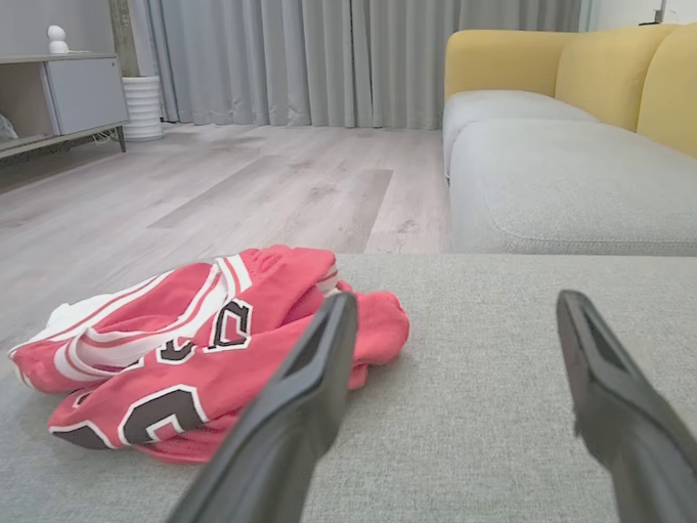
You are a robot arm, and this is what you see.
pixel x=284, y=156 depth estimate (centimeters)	286
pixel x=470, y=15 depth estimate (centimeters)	340
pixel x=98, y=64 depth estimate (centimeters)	271
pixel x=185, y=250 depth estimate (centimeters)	159
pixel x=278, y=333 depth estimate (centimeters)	27
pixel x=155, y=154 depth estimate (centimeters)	294
